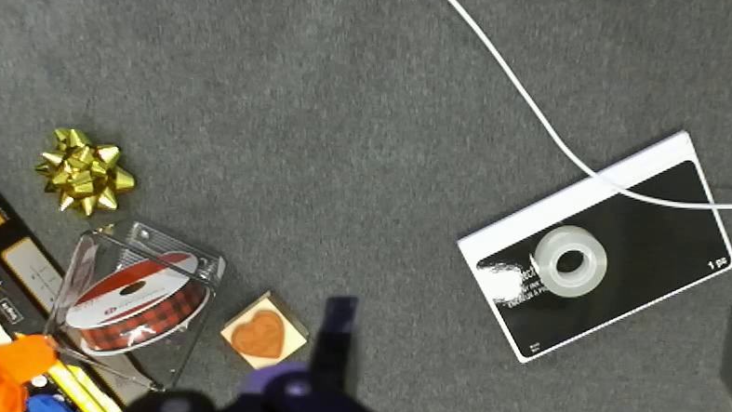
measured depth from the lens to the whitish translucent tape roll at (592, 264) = 0.537 m
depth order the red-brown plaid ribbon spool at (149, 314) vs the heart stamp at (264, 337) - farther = the heart stamp
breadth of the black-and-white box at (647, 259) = 0.121 m
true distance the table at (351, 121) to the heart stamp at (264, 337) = 0.188 m
